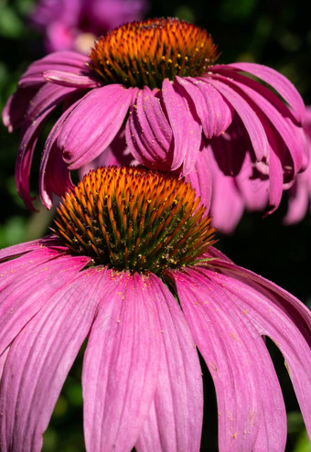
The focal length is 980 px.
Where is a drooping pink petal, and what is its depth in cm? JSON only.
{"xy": [33, 132], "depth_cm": 22.7}
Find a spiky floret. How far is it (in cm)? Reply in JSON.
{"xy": [134, 220], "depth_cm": 20.7}
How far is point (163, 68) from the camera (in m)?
0.225
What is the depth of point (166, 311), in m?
0.191
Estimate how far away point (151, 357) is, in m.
0.181
